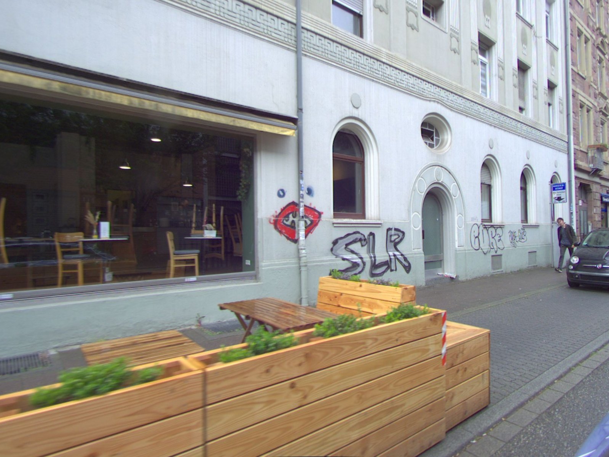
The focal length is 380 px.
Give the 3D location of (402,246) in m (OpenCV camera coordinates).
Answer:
(2.31, 0.41, 8.85)

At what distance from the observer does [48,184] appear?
10143 millimetres

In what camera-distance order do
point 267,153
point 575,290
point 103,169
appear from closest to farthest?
1. point 267,153
2. point 575,290
3. point 103,169

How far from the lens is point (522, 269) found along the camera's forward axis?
1281 cm

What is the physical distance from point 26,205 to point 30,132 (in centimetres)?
181

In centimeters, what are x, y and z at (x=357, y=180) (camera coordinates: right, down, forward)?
(123, -106, 866)

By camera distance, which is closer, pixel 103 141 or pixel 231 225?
pixel 231 225

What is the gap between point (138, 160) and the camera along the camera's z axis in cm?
1152

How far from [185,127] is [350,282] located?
13.7ft

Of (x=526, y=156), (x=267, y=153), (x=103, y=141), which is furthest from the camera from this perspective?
(x=526, y=156)

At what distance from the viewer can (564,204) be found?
15868 mm

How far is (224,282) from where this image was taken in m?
6.10

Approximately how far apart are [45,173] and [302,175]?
744 cm

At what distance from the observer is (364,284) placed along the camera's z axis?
7924 millimetres

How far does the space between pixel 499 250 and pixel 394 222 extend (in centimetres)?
525

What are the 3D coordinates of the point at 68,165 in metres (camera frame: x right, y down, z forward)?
(-5.29, -1.35, 8.67)

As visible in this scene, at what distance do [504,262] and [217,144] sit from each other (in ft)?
31.7

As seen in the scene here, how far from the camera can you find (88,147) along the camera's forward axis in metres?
10.7

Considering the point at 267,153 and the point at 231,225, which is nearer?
the point at 267,153

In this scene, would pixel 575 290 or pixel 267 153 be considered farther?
pixel 575 290

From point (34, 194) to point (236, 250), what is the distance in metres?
6.07

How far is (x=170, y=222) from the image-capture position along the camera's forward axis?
29.8 feet

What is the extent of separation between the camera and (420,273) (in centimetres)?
926
